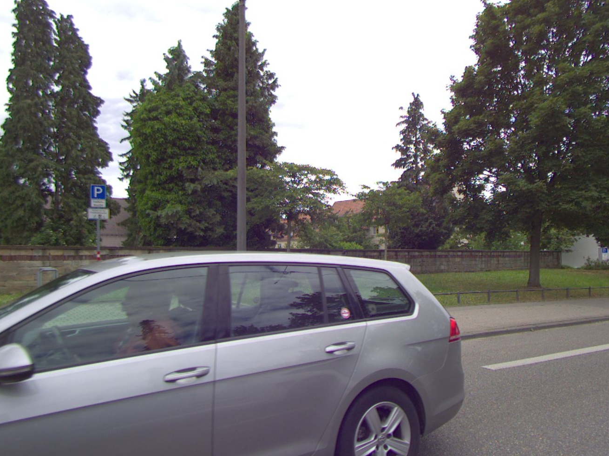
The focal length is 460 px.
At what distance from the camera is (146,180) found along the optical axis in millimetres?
17880

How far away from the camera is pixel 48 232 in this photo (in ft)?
99.4

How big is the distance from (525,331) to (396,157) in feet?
60.2

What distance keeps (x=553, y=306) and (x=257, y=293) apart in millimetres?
11724

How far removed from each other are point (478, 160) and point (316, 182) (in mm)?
6084

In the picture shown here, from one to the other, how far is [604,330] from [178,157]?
1441cm

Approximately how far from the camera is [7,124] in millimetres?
30572

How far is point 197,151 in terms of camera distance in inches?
702

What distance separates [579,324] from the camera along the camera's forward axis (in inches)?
387

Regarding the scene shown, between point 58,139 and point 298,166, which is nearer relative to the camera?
point 298,166

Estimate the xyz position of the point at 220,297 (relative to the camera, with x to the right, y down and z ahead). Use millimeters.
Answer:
(-461, 366, 2527)

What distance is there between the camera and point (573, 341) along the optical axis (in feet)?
25.9

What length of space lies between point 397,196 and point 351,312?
55.2ft

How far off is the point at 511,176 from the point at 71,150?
2809 cm

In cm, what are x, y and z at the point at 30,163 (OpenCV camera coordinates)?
(-1763, -402, 2982)

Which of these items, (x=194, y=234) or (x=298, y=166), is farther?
(x=194, y=234)

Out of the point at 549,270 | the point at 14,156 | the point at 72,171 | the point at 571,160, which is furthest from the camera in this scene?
the point at 72,171

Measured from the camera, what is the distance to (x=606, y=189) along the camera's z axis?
47.9ft

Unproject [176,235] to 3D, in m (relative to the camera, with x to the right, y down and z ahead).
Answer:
(-4.91, 0.29, 17.67)

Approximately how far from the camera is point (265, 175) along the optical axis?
16.4m

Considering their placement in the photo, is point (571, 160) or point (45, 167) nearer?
point (571, 160)

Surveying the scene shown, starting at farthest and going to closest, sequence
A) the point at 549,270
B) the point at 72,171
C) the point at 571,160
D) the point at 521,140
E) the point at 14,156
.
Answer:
the point at 72,171, the point at 14,156, the point at 549,270, the point at 571,160, the point at 521,140

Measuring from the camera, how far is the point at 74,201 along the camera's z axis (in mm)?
31817
